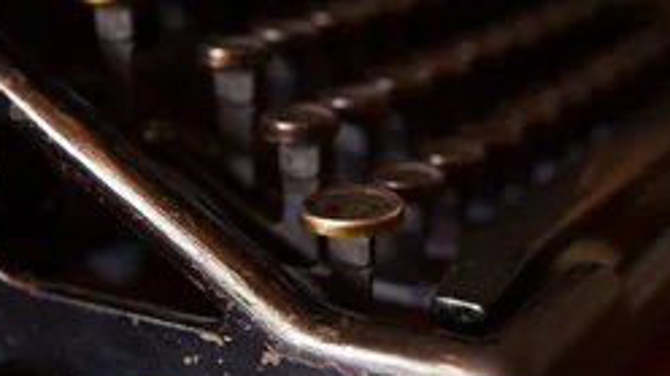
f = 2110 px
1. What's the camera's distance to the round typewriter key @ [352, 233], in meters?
0.287 m
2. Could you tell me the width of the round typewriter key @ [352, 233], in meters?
0.013 m
